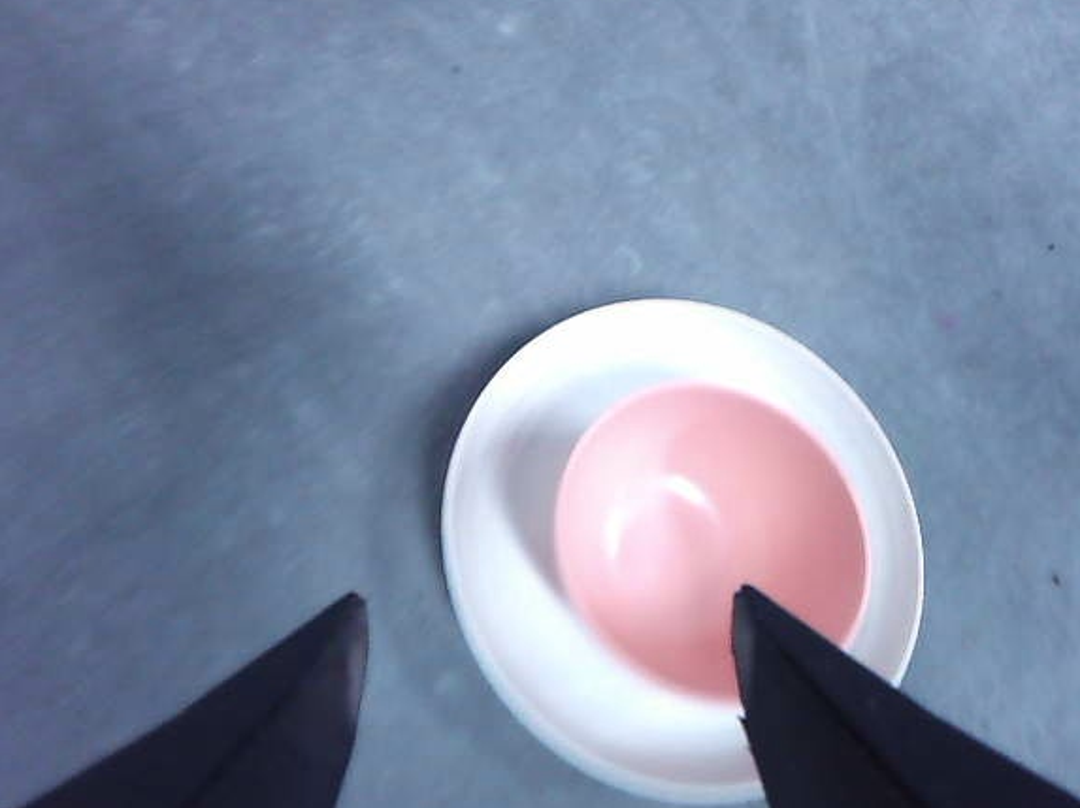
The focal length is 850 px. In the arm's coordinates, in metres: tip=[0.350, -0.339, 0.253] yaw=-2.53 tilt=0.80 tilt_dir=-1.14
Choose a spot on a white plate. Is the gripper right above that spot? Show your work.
White plate: at (649, 739)
Spot straight below the gripper: (446, 731)
Gap right in the picture ≈ 0.077 m
Gap up in the picture ≈ -0.004 m
Picture right, in the arm's axes = (cos(yaw), sin(yaw)) = (cos(-2.53), sin(-2.53)) = (-0.819, -0.574)
Picture up, in the arm's axes = (-sin(yaw), cos(yaw)) = (0.574, -0.819)
Move = gap right × picture right + gap up × picture up = 0.077 × (-0.819, -0.574) + (-0.004) × (0.574, -0.819) = (-0.065, -0.041) m
Target = tip + move = (0.350, -0.339) + (-0.065, -0.041) = (0.285, -0.380) m
Distance to move = √((-0.065)² + (-0.041)²) = 0.077 m
Lined up (within 0.02 m)? 0.077 ≥ 0.02, so no
